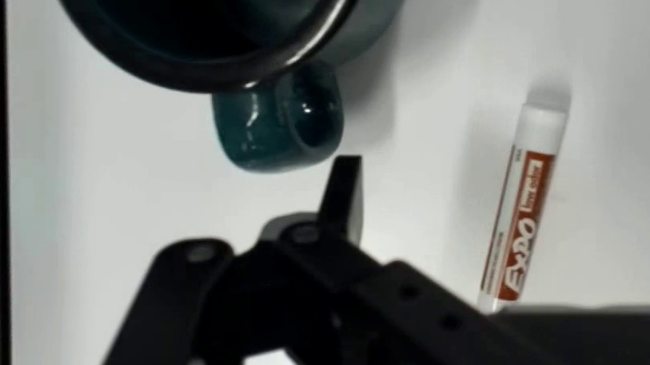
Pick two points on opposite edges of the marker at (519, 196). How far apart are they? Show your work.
Actual span ≈ 1.8 cm
Endpoints: (502, 192), (544, 203)
Span in pixels = √((544 − 502)² + (203 − 192)²) = 43 px
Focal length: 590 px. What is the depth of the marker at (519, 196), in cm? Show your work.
Distance from the camera = focal length × actual span ÷ span in pixels = 590 × 1.8 ÷ 43 = 24.7 cm
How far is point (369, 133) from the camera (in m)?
0.262
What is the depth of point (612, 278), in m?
0.253
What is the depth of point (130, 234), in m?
0.286
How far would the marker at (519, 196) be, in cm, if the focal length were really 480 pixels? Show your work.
Distance from the camera = focal length × actual span ÷ span in pixels = 480 × 1.8 ÷ 43 = 20.1 cm
